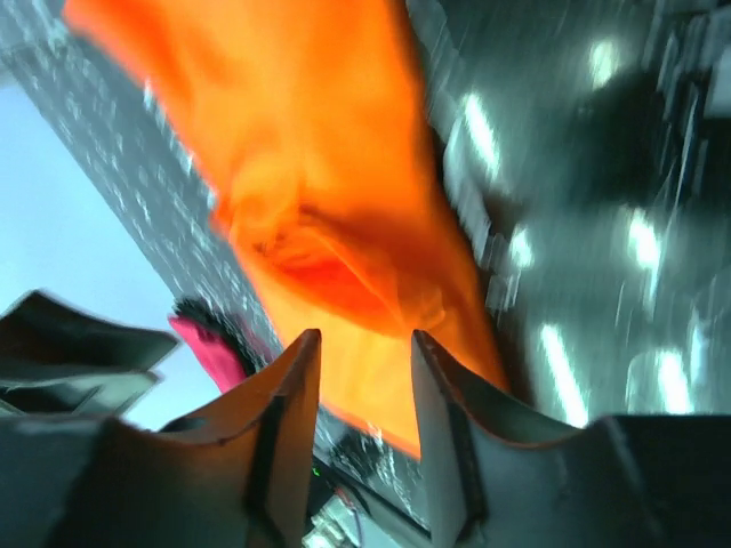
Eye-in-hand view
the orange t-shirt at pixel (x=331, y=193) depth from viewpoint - 7 in.
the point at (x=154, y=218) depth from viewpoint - 22 in.
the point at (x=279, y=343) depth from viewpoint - 19 in.
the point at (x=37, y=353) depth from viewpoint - 12 in.
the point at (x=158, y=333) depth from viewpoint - 12 in.
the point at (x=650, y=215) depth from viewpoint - 5 in.
